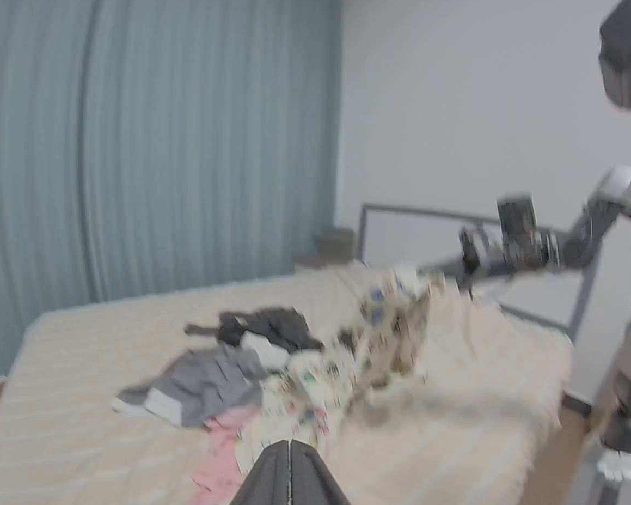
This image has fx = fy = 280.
[request] From the camera, how far is the spot at (444, 172), in mm? Roughly is fine. Digits only.
[reply] 1567
[request] which is nearer, the spot at (378, 479) or the spot at (213, 362)
[reply] spot at (378, 479)
[request] Which lies at a shorter distance from the camera: the spot at (410, 224) or the spot at (149, 388)?
[reply] spot at (149, 388)
